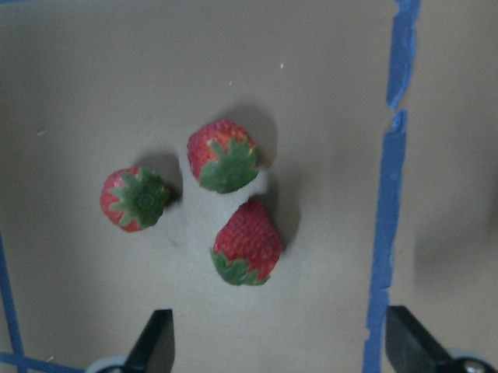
Check whether the width of the small red green-capped strawberry located at 222,149 is under 5.6 centimetres. Return a boolean. Answer: True
Say the depth of the small red green-capped strawberry located at 222,149. In centimeters, please. No need to be exact. Leave out the unit. Answer: 15
